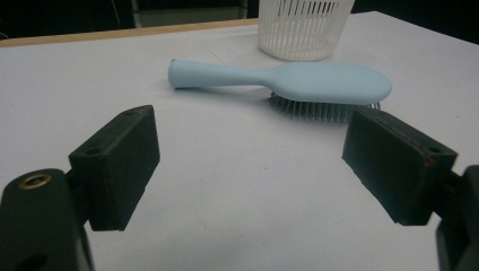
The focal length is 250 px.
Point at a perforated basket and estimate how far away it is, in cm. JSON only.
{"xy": [302, 24], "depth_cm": 32.0}
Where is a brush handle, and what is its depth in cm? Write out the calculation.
Pixel: (190, 75)
Edges: (168, 73), (267, 73)
Size in the image = 267 - 168 = 99 px
Actual size ≈ 10.2 cm
Distance = focal length × actual size / size in the image = 250 × 10.2 / 99 = 25.8 cm
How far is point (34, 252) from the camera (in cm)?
4.6
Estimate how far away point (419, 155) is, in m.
0.071
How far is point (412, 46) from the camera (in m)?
0.484
